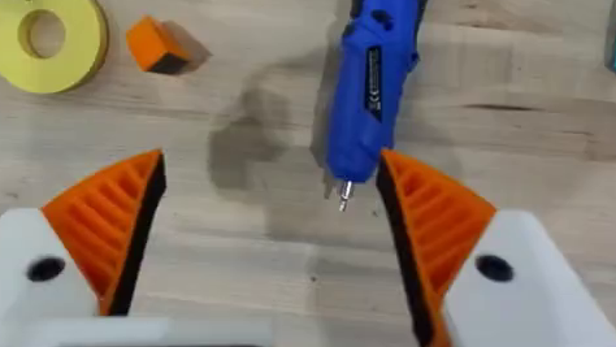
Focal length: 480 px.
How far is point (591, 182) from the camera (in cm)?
37.3
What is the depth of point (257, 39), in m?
0.370
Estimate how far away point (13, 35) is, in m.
0.359
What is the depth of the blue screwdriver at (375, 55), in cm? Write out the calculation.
Physical size ≈ 5.4 cm
Opposite edges: (339, 49), (415, 63)
Size in the image = √((415 - 339)² + (63 - 49)²) = 77 px
Depth = focal length · physical size / size in the image = 480 · 5.4 / 77 = 33.7 cm
